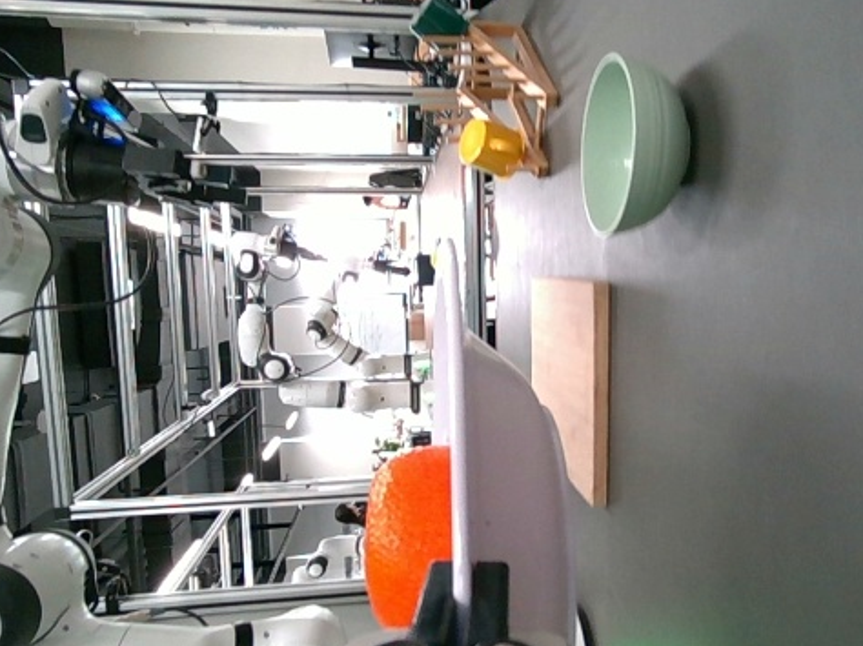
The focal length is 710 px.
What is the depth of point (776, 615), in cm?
41.8
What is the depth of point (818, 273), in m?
0.369
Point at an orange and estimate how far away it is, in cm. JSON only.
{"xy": [408, 517], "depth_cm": 21.0}
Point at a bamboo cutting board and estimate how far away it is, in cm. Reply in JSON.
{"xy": [570, 308], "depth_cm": 81.2}
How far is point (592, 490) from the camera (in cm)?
75.5
